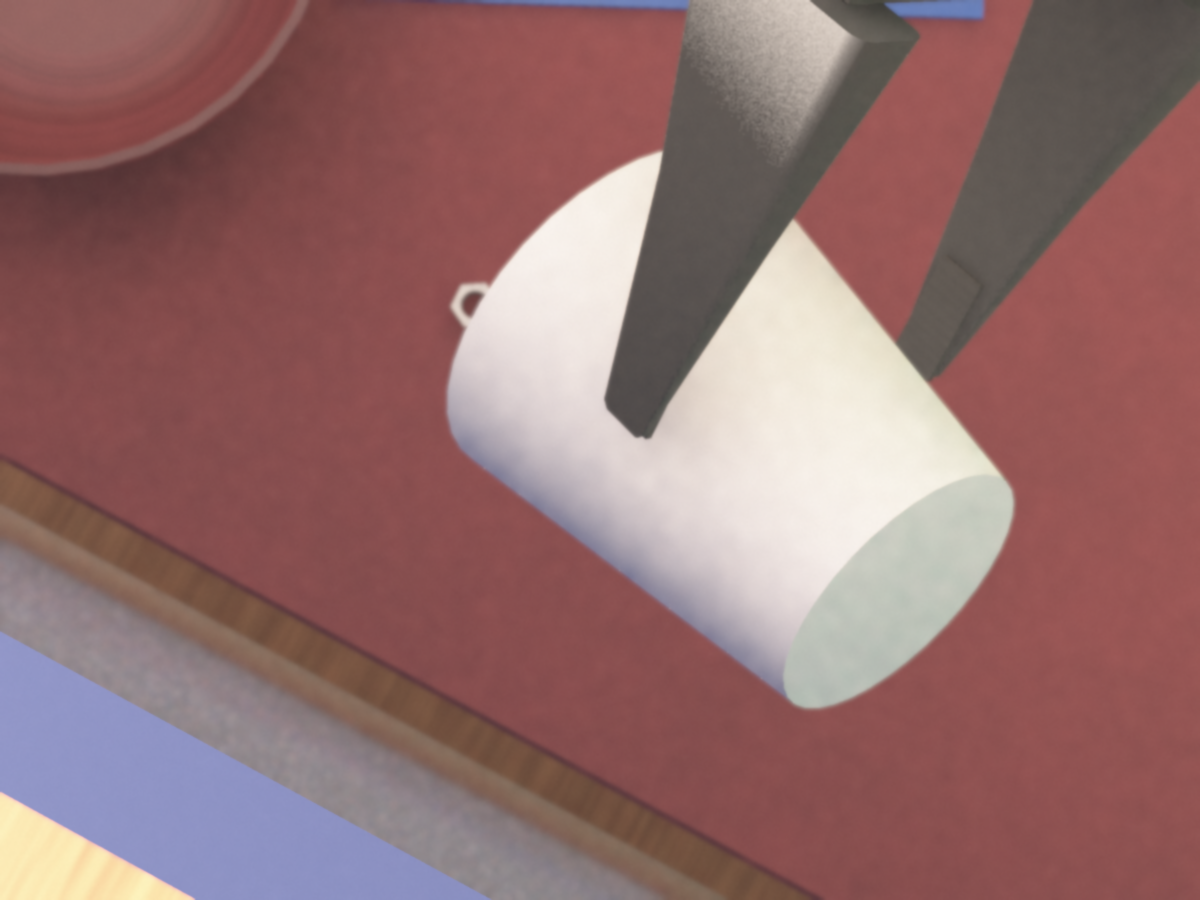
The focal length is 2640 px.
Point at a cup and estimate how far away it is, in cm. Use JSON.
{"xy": [748, 462], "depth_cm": 52.8}
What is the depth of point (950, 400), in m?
0.817
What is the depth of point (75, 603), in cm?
63.1
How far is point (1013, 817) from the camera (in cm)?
80.1
